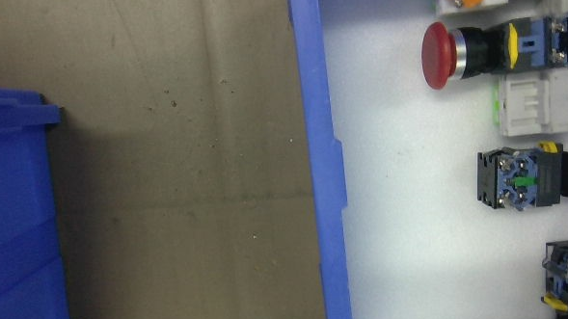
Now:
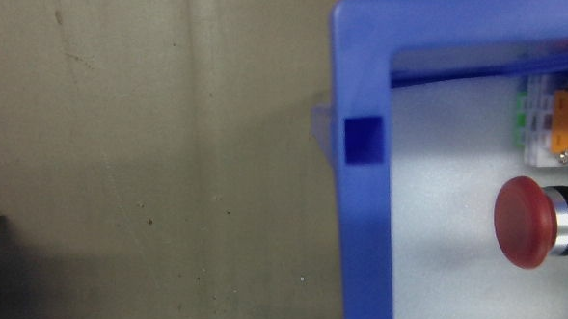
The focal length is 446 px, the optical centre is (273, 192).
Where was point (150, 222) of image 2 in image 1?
[174, 102]
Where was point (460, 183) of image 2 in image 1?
[395, 43]
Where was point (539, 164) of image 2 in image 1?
[443, 12]
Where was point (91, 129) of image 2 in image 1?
[126, 34]
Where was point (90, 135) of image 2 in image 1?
[126, 39]
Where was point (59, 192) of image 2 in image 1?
[105, 85]
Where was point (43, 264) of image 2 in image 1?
[95, 143]
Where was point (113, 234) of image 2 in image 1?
[147, 114]
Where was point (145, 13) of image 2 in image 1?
out of view
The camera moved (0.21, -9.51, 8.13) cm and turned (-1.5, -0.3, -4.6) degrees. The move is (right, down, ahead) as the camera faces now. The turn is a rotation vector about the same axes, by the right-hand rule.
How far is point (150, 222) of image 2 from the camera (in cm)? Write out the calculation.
Match in image 1: (174, 102)
Lens distortion: small
With the camera's turn undone = (174, 102) rotated by (1.5, 0.3, 4.6) degrees = (184, 82)
Shift in y = 82 - 222 = -140 px
Pixels from centre = 82 - 192 = -110 px
Depth = (focal length × move down - pixels from centre × move ahead) / shift = (446 × (-9.51) - (-110) × 8.13) / (-140) = (-4241.46 - (-894.3)) / (-140) = -3347.16 / (-140) = 23.9 cm
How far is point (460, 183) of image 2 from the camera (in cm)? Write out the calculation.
Match in image 1: (395, 43)
Lens distortion: small
With the camera's turn undone = (395, 43) rotated by (1.5, 0.3, 4.6) degrees = (411, 40)
Shift in y = 40 - 183 = -143 px
Pixels from centre = 40 - 192 = -152 px
Depth = (focal length × move down - pixels from centre × move ahead) / shift = (446 × (-9.51) - (-152) × 8.13) / (-143) = (-4241.46 - (-1235.76)) / (-143) = -3005.7 / (-143) = 21.0 cm
